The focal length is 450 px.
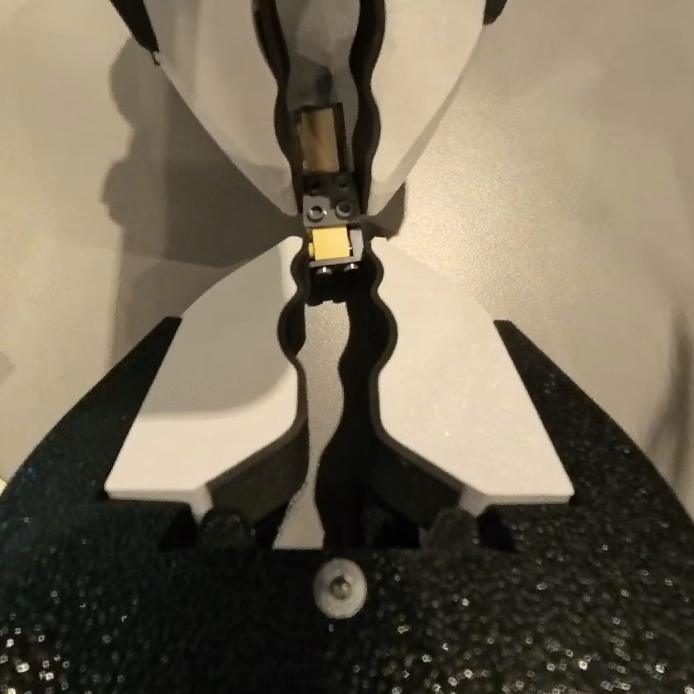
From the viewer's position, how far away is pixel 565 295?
145 millimetres

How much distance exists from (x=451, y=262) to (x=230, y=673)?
12.2cm

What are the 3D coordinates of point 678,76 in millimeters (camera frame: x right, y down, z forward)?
(123, -101, 155)

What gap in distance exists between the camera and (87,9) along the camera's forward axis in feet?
0.493

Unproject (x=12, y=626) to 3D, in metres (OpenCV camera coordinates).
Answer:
(-0.037, 0.030, 0.054)

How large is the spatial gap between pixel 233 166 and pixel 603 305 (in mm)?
130

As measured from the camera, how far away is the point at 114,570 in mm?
59

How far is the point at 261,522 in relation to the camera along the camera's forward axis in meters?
0.135

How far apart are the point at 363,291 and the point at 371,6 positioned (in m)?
0.079

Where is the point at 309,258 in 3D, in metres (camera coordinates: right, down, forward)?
(-0.011, -0.026, 0.123)

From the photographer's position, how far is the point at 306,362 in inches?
5.52

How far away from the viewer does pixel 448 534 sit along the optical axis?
6.3 centimetres

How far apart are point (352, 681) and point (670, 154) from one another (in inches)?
7.20

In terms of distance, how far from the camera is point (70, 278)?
0.140 meters

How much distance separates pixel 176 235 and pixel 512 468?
0.397ft

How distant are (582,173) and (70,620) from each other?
17.3 centimetres

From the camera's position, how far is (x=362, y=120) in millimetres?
105

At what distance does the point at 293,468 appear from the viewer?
77mm
